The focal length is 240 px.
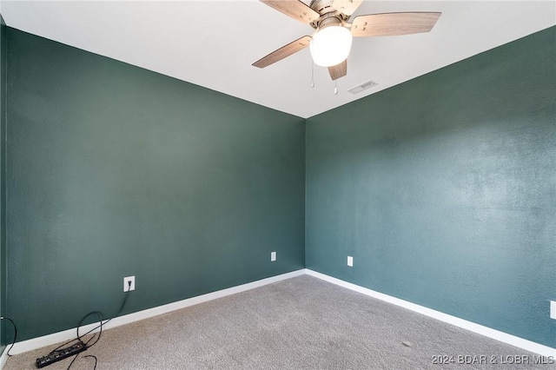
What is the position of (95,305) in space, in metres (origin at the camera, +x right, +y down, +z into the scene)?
(-1.55, 1.02, 2.04)

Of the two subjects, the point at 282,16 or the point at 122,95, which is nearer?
the point at 282,16

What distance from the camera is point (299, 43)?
4.99ft

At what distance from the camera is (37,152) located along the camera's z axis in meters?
1.85

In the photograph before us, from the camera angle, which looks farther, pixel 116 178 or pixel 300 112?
pixel 300 112

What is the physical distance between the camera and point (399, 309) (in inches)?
97.0

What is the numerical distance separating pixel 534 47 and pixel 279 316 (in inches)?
121

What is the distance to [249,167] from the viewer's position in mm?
3078

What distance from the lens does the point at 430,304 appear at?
2334 mm

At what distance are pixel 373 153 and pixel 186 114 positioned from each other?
2175mm

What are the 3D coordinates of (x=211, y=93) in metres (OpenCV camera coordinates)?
(-0.77, -1.06, 2.77)

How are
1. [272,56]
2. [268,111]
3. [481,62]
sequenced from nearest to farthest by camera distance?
[272,56], [481,62], [268,111]

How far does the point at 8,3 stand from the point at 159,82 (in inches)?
40.8

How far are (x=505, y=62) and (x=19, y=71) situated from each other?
150 inches

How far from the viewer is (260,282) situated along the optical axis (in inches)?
122

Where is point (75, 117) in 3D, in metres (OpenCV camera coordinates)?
(-1.68, -0.56, 1.99)

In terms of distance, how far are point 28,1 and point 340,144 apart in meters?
3.04

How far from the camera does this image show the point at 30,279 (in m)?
1.81

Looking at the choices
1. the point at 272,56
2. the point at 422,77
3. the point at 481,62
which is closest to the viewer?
the point at 272,56

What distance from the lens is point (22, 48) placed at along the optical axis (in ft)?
5.97

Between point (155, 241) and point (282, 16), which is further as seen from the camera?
point (155, 241)

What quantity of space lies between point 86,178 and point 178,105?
109 cm

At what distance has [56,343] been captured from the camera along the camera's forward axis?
6.12 ft
